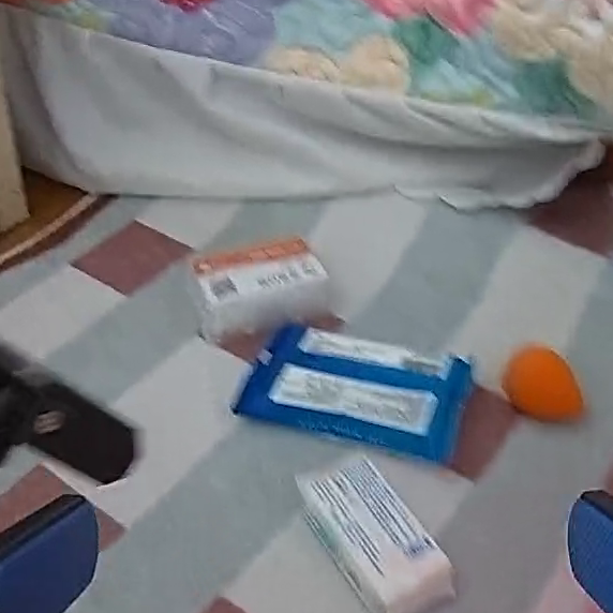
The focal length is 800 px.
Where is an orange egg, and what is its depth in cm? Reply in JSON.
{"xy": [542, 388], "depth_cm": 45.1}
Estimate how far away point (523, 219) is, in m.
0.552
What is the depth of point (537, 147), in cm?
52.5
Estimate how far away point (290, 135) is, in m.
0.572
